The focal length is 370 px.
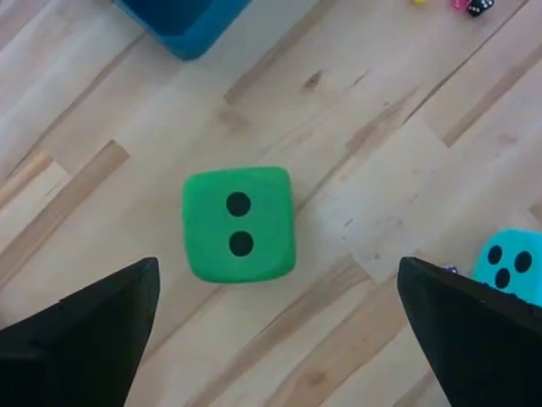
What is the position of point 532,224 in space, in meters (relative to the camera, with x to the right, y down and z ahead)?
(0.233, 0.019, 0.339)

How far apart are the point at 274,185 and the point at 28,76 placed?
0.259m

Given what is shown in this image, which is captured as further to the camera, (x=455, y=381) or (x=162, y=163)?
(x=162, y=163)

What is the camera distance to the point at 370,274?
1.097 feet

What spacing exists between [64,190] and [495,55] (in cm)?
40.7

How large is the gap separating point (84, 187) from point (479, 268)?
359 millimetres

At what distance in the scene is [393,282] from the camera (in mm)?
335

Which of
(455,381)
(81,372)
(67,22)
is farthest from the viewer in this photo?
(67,22)

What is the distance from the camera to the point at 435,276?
0.092 meters

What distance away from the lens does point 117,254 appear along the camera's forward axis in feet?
1.072

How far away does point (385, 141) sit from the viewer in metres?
0.334

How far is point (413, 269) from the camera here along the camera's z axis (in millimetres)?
102

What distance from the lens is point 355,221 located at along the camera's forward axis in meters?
0.334

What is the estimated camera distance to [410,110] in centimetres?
33.5

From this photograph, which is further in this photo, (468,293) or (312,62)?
(312,62)

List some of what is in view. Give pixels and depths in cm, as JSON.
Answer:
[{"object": "bright green die", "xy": [237, 224], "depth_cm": 25.1}]

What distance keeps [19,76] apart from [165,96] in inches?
5.43

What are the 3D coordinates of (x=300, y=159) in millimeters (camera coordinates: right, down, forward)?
(26, -39, 332)
